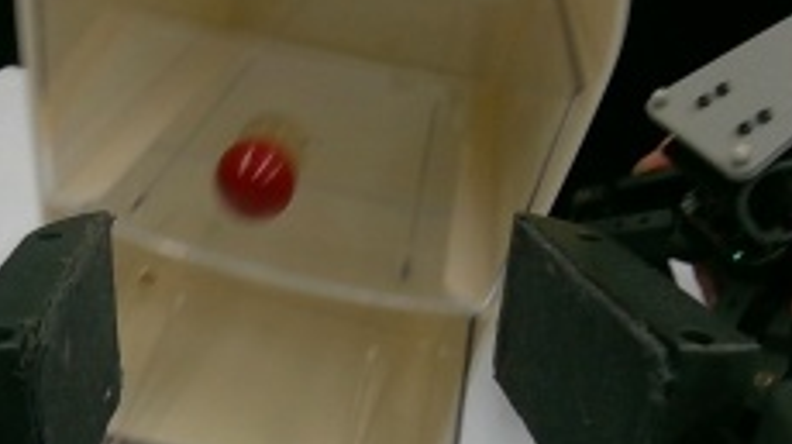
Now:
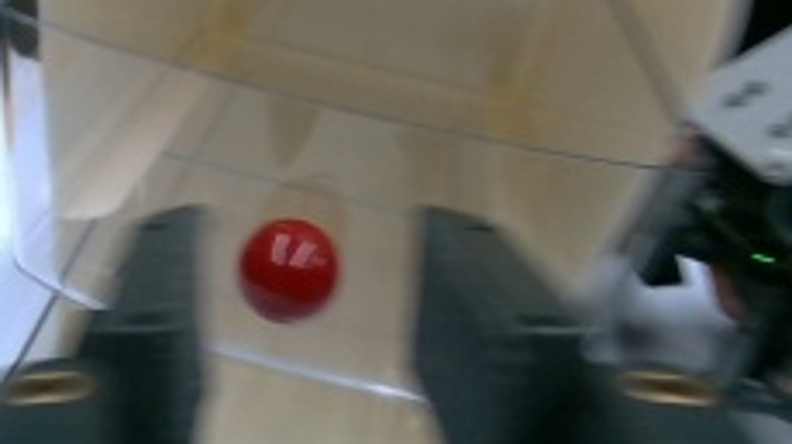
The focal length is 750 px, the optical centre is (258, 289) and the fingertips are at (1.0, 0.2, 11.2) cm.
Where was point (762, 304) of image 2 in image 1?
[740, 301]
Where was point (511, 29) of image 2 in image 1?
[487, 23]
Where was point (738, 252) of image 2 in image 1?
[718, 252]
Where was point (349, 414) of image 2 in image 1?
[332, 391]
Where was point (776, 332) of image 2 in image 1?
[754, 327]
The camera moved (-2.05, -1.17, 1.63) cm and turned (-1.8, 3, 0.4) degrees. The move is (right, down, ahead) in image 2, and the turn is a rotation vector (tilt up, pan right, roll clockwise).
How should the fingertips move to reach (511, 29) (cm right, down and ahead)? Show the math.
In image 1: (487, 23)
Lens distortion: small
With the camera's turn undone = (487, 23) rotated by (1.8, -3, -0.4) degrees = (445, -1)
Disparity in x = 445 - 511 = -66 px
Pixels from centre = 445 - 258 = 187 px
Depth = (focal length × move right - pixels from centre × move ahead) / disparity = (750 × (-2.05) - 187 × 1.63) / (-66) = (-1537.5 - 304.81) / (-66) = -1842.31 / (-66) = 27.9 cm
Right of the camera ≈ 9.5 cm
Down from the camera ≈ -9.8 cm
From the fingertips = (right, down, depth) - fingertips = (9.5, -9.8, 27.9) - (1.0, 0.2, 11.2) = (8.5, -10.0, 16.7) cm
Would the fingertips close on that exact spot? no
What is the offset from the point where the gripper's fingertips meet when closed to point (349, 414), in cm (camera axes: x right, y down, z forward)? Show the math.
In image 1: (332, 391)
Lens distortion: small
With the camera's turn undone = (332, 391) rotated by (1.8, -3, -0.4) degrees = (293, 366)
Disparity in x = 293 - 349 = -56 px
Pixels from centre = 293 - 258 = 35 px
Depth = (focal length × move right - pixels from centre × move ahead) / disparity = (750 × (-2.05) - 35 × 1.63) / (-56) = (-1537.5 - 57.05) / (-56) = -1594.55 / (-56) = 28.5 cm
Right of the camera = (x - centre x) × depth / focal length = (349 - 258) × 28.5 / 750 = 3.5 cm
Down from the camera = (y - centre y) × depth / focal length = (414 - 289) × 28.5 / 750 = 4.8 cm
From the fingertips = (right, down, depth) - fingertips = (3.5, 4.8, 28.5) - (1.0, 0.2, 11.2) = (2.5, 4.6, 17.3) cm
Would the fingertips close on that exact spot? no
